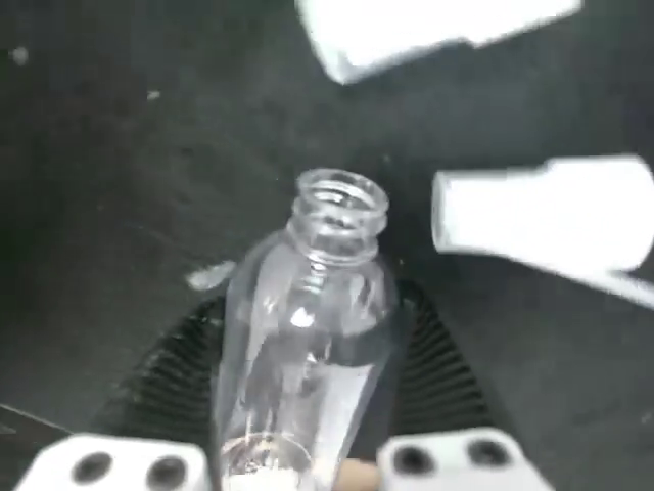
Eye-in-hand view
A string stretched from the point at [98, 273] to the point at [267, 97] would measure 71 mm.
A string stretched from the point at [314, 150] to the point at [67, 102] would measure 57 mm.
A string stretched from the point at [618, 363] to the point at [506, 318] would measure 42 mm.
